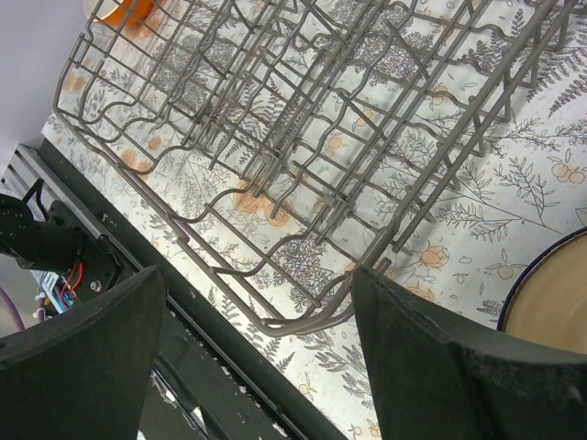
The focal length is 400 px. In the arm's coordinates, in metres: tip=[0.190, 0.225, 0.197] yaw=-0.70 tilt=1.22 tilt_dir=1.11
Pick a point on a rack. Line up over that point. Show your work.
Rack: at (254, 80)
Spot straight below the gripper: (399, 303)
Error right in the picture ≈ -0.126 m
Error up in the picture ≈ 0.241 m
Picture right, in the arm's axes = (cos(yaw), sin(yaw)) = (cos(-0.70), sin(-0.70)) = (0.765, -0.644)
Picture up, in the arm's axes = (-sin(yaw), cos(yaw)) = (0.644, 0.765)
Move = error right * picture right + error up * picture up = -0.126 * (0.765, -0.644) + 0.241 * (0.644, 0.765) = (0.059, 0.266) m
New position = tip + move = (0.190, 0.225) + (0.059, 0.266) = (0.249, 0.491) m
Distance to move = sqrt(0.059^2 + 0.266^2) = 0.272 m
Lined up before moving (within 0.02 m)? 0.272 >= 0.02, so no
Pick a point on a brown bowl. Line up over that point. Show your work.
Brown bowl: at (572, 309)
Spot straight below the gripper: (399, 303)
Error right in the picture ≈ 0.100 m
Error up in the picture ≈ -0.013 m
Picture right, in the arm's axes = (cos(yaw), sin(yaw)) = (cos(-0.70), sin(-0.70)) = (0.765, -0.644)
Picture up, in the arm's axes = (-sin(yaw), cos(yaw)) = (0.644, 0.765)
Move = error right * picture right + error up * picture up = 0.100 * (0.765, -0.644) + (-0.013) * (0.644, 0.765) = (0.068, -0.074) m
New position = tip + move = (0.190, 0.225) + (0.068, -0.074) = (0.258, 0.151) m
Distance to move = sqrt(0.068^2 + (-0.074)^2) = 0.100 m
Lined up before moving (within 0.02 m)? 0.100 >= 0.02, so no
